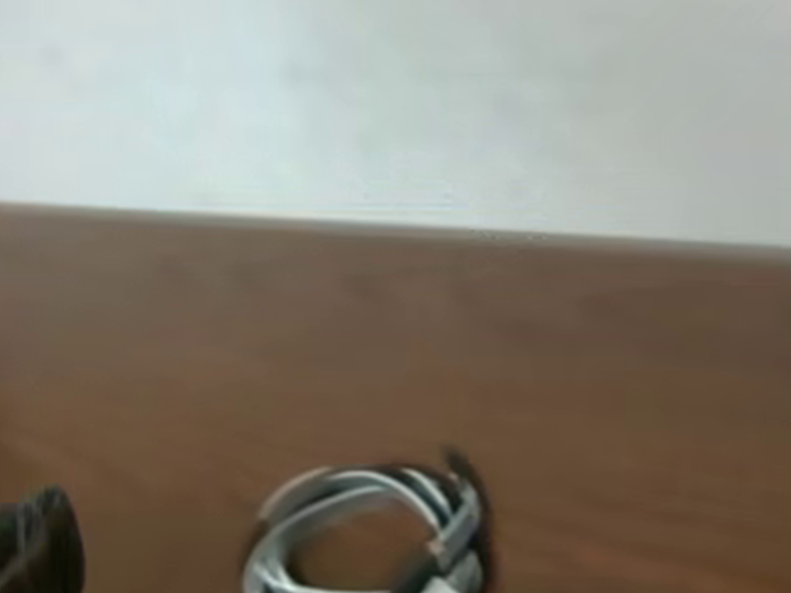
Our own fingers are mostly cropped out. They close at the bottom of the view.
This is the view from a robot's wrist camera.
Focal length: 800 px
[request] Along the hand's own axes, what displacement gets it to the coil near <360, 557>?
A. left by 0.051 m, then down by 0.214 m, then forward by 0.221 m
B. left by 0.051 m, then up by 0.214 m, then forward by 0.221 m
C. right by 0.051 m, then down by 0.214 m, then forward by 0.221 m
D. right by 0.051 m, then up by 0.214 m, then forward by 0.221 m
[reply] A
